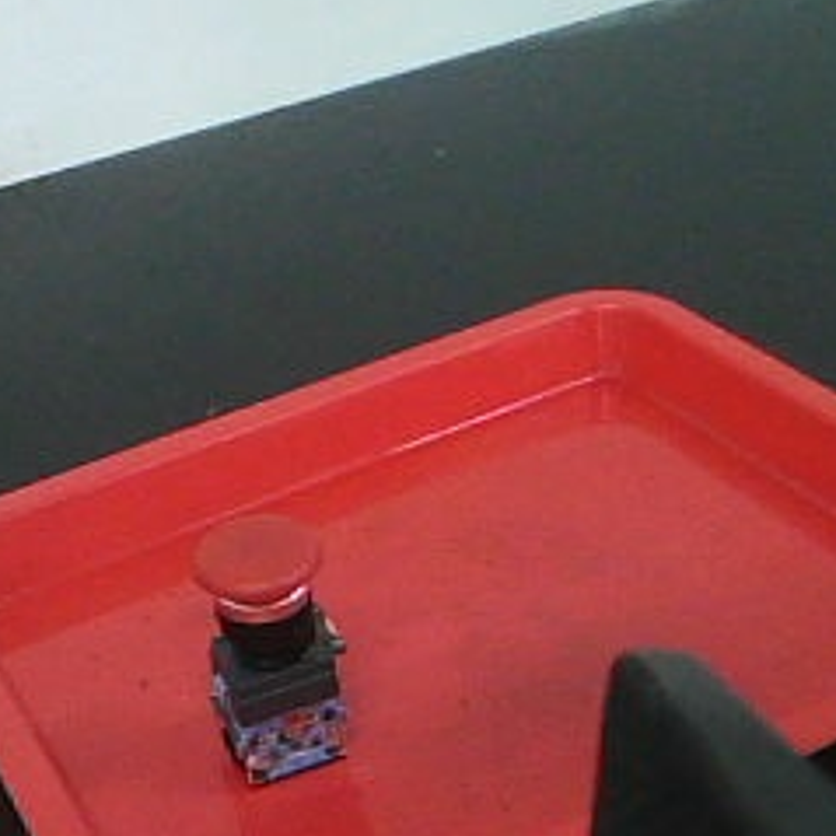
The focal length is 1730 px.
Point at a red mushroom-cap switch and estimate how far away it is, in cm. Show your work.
Pixel: (253, 561)
Edges: (194, 568), (316, 568)
Span in the image = 316 - 194 = 122 px
Real span ≈ 3.6 cm
Distance from the camera = focal length · real span / span in the image = 1730 · 3.6 / 122 = 51.0 cm
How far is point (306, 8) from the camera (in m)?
1.030
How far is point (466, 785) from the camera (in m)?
0.519
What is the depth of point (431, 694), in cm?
55.7
